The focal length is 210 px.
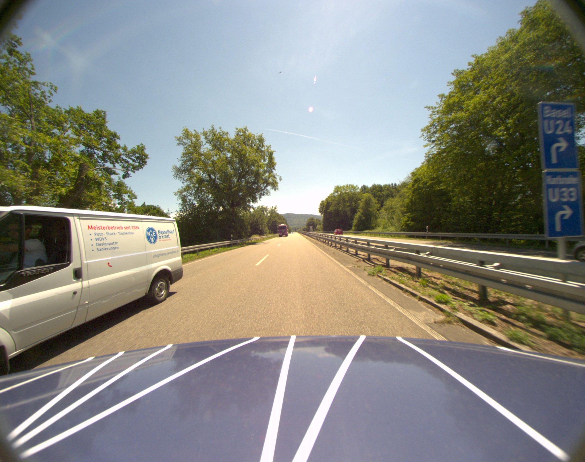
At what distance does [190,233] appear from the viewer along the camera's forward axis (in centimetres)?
2449

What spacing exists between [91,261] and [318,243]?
72.7 ft

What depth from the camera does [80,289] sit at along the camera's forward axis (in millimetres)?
2901

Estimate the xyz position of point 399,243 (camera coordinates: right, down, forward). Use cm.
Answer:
(1007, 98, 1956)

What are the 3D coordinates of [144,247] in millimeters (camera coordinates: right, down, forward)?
(-3039, 295, 4196)

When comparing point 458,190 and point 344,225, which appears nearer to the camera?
point 458,190

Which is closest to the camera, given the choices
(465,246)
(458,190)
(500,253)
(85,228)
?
(85,228)

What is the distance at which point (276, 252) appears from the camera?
15906 millimetres

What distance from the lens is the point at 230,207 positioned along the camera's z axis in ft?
102

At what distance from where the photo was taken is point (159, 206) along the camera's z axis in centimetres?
5445

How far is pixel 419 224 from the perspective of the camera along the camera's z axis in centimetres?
2498

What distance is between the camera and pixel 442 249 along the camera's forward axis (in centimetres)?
1368

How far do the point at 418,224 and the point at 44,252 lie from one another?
29786mm

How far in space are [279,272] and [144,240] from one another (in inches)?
195

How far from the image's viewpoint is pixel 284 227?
6286 centimetres

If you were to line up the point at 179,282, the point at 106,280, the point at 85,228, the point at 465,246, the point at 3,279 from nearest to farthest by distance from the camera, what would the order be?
the point at 3,279
the point at 85,228
the point at 106,280
the point at 179,282
the point at 465,246

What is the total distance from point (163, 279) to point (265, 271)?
393 cm

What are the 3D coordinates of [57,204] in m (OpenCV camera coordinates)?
(-14.95, -1.84, 13.03)

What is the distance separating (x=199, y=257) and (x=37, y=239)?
37.1 feet

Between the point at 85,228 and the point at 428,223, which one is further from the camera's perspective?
the point at 428,223

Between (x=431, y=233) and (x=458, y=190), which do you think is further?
(x=431, y=233)

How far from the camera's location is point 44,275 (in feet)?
9.28

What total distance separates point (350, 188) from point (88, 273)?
7006 centimetres
